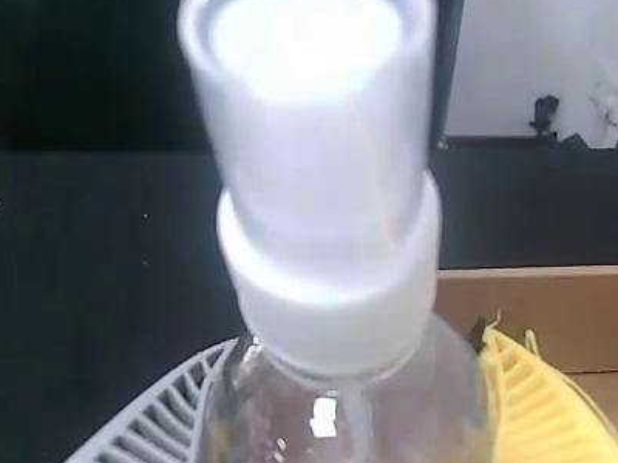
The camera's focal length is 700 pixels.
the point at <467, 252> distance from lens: 36.2 cm
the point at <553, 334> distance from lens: 26.1 cm
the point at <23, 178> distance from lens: 40.8 cm
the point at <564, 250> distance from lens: 36.6 cm
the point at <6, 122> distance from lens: 53.5 cm
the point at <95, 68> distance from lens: 54.5 cm
